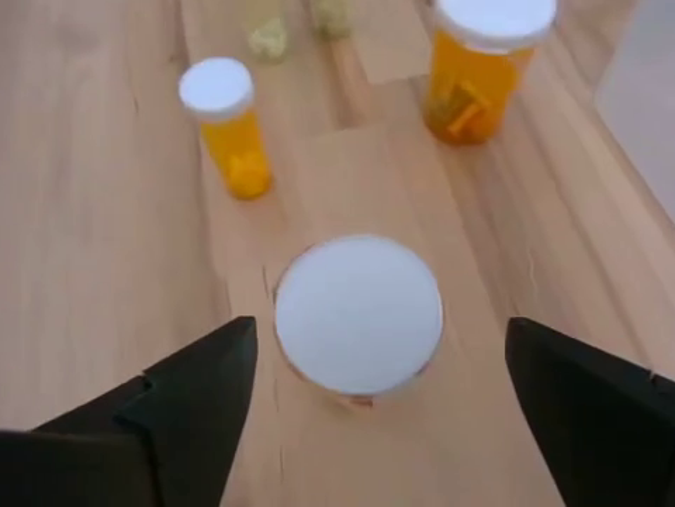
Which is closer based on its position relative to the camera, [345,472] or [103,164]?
[345,472]

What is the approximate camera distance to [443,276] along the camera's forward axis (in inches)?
7.68

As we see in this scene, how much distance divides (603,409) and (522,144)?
17.7 cm

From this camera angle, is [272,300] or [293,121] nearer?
[272,300]

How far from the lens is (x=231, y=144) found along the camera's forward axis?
181 mm

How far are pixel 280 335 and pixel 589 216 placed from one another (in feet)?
0.528

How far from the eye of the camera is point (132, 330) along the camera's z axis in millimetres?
191

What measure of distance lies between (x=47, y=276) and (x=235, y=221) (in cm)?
8.6

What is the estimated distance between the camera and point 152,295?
197 mm

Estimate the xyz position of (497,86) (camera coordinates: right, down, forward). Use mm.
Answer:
(67, -70, 189)

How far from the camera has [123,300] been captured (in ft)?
0.645

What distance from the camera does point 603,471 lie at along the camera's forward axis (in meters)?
0.072

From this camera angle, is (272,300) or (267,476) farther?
(272,300)

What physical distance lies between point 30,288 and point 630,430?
0.224 metres

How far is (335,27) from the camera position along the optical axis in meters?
0.259

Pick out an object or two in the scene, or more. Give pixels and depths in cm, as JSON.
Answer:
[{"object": "white-capped bottle", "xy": [357, 316], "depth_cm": 11.9}]

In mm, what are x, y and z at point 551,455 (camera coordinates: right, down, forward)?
(42, 39, 87)

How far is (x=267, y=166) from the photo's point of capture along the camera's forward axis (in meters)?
0.211
